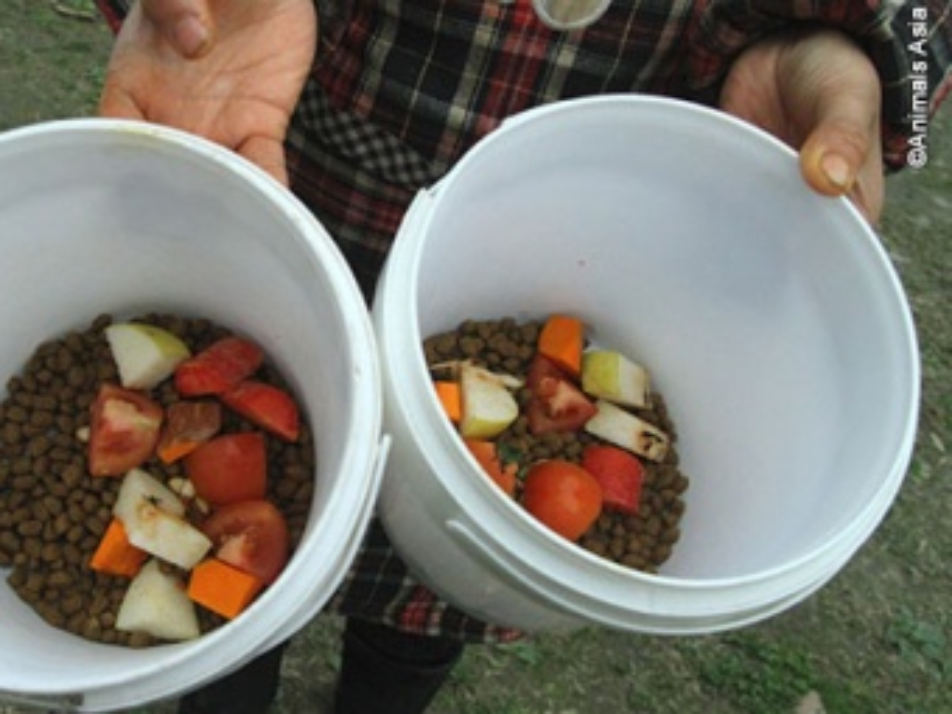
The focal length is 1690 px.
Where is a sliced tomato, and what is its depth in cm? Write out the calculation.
Location: (121, 429)
Edges: (107, 474), (133, 390)
Size in the image = √((133 − 107)² + (474 − 390)²) = 88 px
Real size ≈ 4.5 cm
Depth = focal length × real size ÷ size in the image = 1690 × 4.5 ÷ 88 = 86.4 cm
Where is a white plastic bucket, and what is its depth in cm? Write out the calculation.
Location: (704, 331)
Edges: (469, 158), (844, 561)
Size in the image = √((844 − 469)² + (561 − 158)²) = 550 px
Real size ≈ 27.4 cm
Depth = focal length × real size ÷ size in the image = 1690 × 27.4 ÷ 550 = 84.2 cm
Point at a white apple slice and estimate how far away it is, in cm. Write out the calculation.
Location: (158, 522)
Edges: (124, 480), (197, 564)
Size in the image = √((197 − 124)² + (564 − 480)²) = 111 px
Real size ≈ 5.5 cm
Depth = focal length × real size ÷ size in the image = 1690 × 5.5 ÷ 111 = 83.7 cm
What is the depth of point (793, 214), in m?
0.830
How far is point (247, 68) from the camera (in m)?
0.907
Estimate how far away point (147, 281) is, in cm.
90.0
